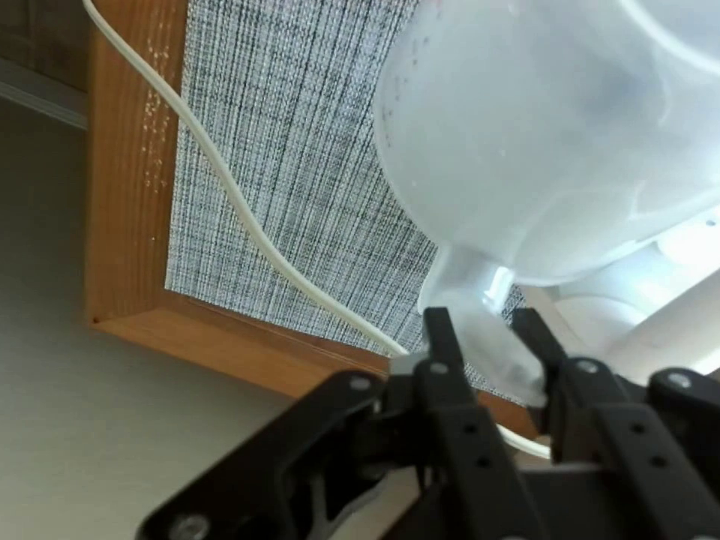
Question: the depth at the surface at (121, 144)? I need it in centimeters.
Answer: Depth: 36.1 cm.

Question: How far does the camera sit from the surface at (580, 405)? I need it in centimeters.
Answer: About 10.7 cm.

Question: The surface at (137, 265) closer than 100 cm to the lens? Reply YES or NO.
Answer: YES

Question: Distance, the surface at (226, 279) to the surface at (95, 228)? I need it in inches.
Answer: Roughly 3.9 in in a straight line.

